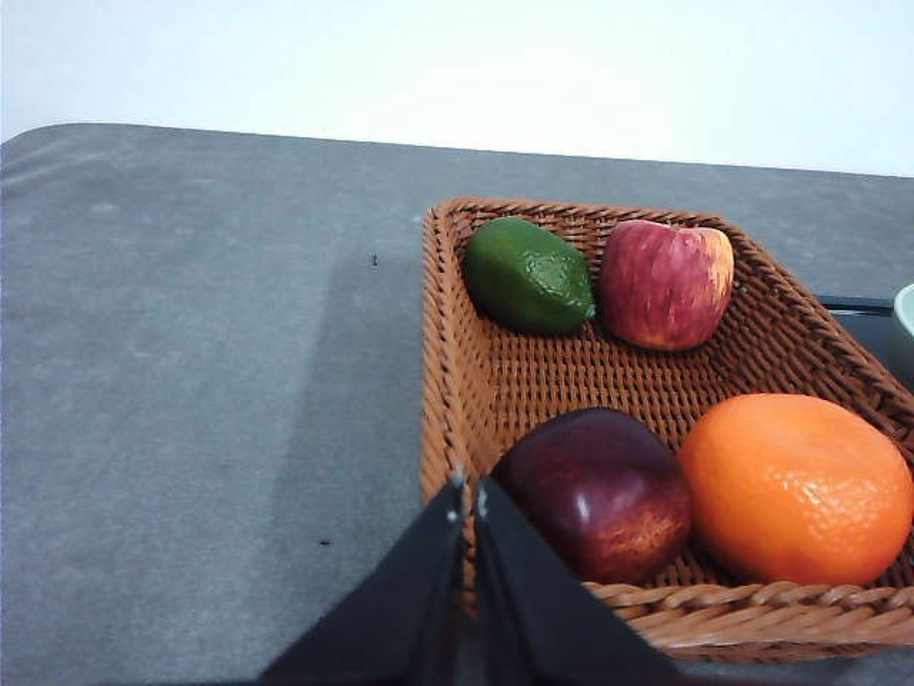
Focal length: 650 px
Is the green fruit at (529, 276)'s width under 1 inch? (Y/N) N.
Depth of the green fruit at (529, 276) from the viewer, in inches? 13.8 inches.
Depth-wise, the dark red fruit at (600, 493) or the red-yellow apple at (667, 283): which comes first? The dark red fruit.
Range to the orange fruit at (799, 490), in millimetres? 209 millimetres.
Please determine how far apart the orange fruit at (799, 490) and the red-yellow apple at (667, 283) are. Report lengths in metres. 0.146 metres.
